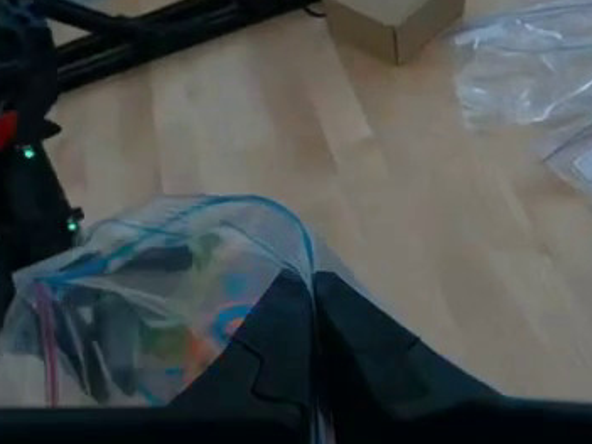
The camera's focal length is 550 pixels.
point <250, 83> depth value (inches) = 23.7
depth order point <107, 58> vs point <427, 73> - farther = point <107, 58>
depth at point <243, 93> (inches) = 23.4
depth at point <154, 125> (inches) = 23.5
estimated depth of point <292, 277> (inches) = 3.9
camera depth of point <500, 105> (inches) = 20.1
